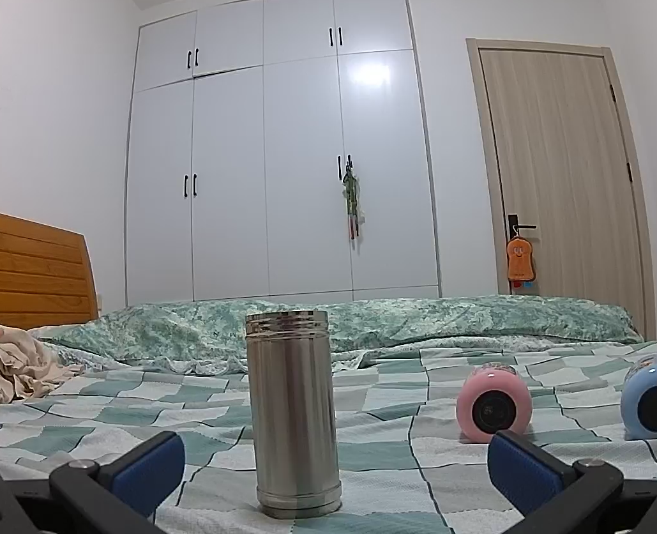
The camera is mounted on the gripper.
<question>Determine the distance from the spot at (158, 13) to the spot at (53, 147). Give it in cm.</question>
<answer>The distance is about 144cm.</answer>
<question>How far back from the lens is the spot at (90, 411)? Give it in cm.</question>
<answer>It's about 69cm away.</answer>
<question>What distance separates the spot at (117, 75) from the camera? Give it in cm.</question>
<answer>Looks like 261cm.</answer>
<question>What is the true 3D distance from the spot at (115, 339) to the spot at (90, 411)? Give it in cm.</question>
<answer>My estimate is 71cm.</answer>
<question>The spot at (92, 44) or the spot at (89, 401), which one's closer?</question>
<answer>The spot at (89, 401) sits closer.</answer>
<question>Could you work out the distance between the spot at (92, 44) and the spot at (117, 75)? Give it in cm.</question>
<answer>Close to 31cm.</answer>
